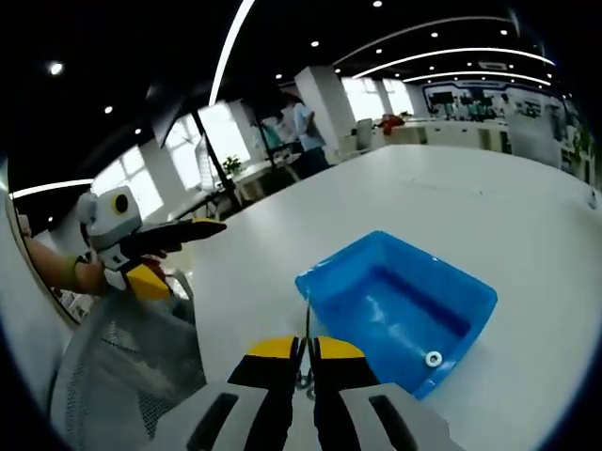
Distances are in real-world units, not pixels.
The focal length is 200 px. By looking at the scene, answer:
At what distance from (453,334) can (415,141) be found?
3073mm

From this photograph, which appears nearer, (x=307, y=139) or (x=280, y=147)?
(x=280, y=147)

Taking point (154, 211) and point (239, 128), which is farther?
point (239, 128)

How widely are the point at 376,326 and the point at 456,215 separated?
0.850ft

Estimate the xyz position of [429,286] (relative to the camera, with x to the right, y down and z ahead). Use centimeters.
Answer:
(12.8, 4.7, 17.0)

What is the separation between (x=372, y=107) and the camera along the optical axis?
421.5 cm

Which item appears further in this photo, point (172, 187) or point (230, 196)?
point (172, 187)

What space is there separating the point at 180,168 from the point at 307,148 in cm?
271.4

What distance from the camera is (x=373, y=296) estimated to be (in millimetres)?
212

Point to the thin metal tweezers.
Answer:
(306, 324)

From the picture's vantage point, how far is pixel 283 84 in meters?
3.460

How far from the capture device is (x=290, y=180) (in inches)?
88.44

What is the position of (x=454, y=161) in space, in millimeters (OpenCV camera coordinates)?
(531, -279, 506)

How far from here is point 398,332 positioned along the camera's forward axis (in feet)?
0.534

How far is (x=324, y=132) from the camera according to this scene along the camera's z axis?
3433mm

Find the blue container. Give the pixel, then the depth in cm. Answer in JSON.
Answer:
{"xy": [400, 299], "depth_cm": 19.4}

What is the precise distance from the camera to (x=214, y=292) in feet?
1.067

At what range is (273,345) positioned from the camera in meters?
0.085

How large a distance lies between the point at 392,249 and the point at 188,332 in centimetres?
30.3
